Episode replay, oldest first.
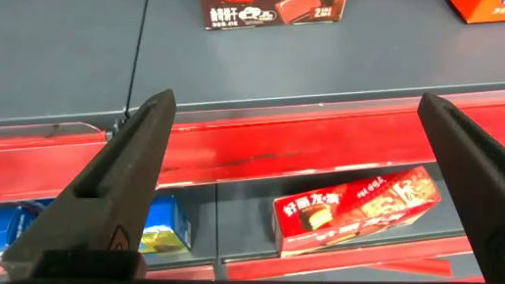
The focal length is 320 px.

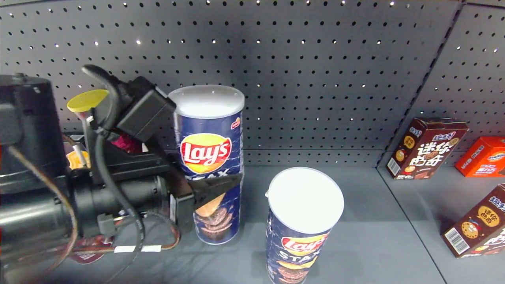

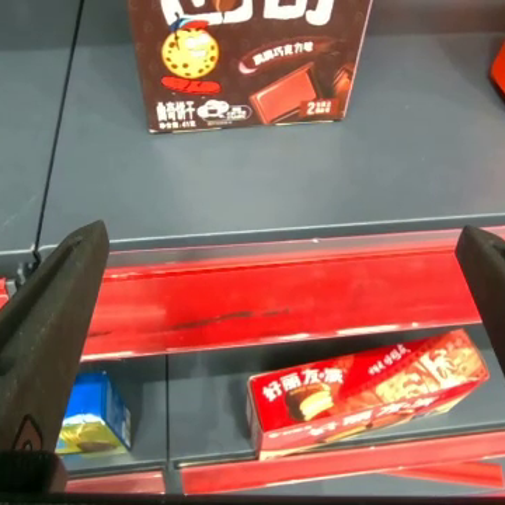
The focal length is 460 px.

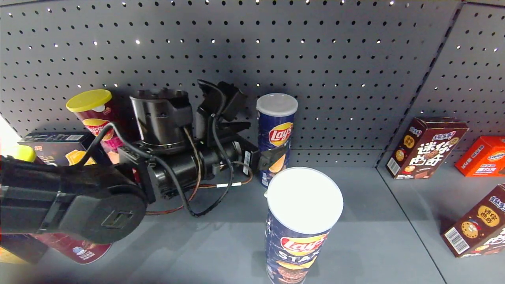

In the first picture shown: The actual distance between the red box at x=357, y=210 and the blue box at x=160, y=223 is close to 27 cm.
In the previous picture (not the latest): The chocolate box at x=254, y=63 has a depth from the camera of 18 cm.
